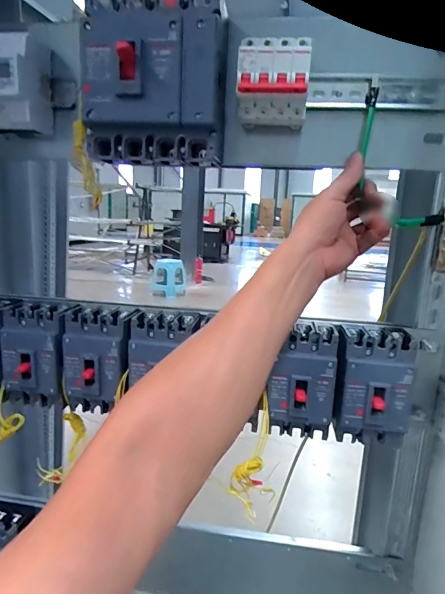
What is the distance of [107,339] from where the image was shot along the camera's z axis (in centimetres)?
47.0

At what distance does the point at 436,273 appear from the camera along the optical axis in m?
0.47

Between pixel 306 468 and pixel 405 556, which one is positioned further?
pixel 306 468

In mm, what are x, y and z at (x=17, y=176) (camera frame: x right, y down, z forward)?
(-348, -204, 662)

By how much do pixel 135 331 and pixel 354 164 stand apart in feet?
1.03

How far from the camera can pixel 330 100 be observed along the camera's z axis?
0.45 meters

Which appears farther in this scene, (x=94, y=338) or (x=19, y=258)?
(x=19, y=258)

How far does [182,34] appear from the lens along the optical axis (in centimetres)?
38.4

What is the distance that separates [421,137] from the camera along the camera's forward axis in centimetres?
44.9

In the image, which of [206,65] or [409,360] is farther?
[409,360]

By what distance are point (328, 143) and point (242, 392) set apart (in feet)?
1.02

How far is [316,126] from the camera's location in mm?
460

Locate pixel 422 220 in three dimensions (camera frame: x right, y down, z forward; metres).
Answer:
(0.228, -0.087, 0.447)

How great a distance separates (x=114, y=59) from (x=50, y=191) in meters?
0.54

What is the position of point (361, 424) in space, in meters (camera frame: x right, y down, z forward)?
(0.157, 0.144, 0.442)

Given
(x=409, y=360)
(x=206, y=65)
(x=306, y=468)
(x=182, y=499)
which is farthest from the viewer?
(x=306, y=468)

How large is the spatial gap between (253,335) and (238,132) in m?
0.27

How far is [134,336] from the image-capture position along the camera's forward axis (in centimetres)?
47.2

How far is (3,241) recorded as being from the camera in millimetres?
686

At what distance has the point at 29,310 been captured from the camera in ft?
1.63

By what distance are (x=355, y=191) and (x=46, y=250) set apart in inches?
27.15

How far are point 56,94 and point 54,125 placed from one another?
0.134 ft

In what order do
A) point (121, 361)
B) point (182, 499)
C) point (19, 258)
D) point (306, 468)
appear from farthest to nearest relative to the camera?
point (306, 468) → point (19, 258) → point (121, 361) → point (182, 499)
